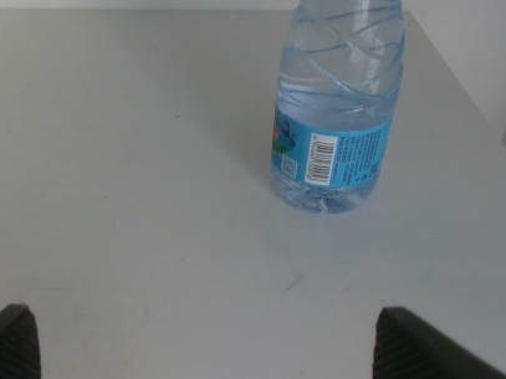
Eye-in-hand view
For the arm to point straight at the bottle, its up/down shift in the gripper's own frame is 0.02 metres up.
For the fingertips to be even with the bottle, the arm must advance 0.19 metres.
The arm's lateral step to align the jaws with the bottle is 0.07 metres to the right.
